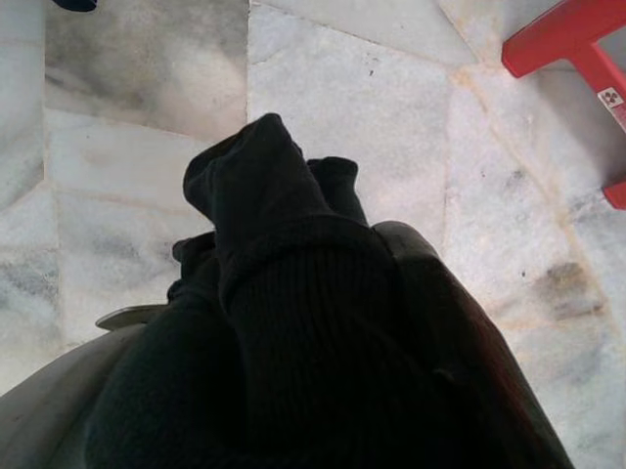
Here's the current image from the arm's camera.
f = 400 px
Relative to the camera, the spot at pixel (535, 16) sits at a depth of 63.3 centimetres.
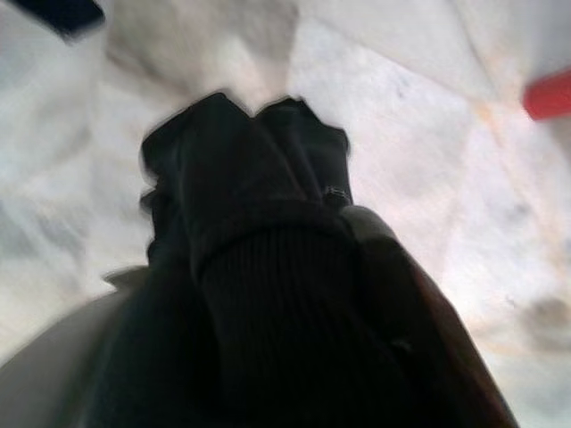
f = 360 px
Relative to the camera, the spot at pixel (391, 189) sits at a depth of 60.6 centimetres.
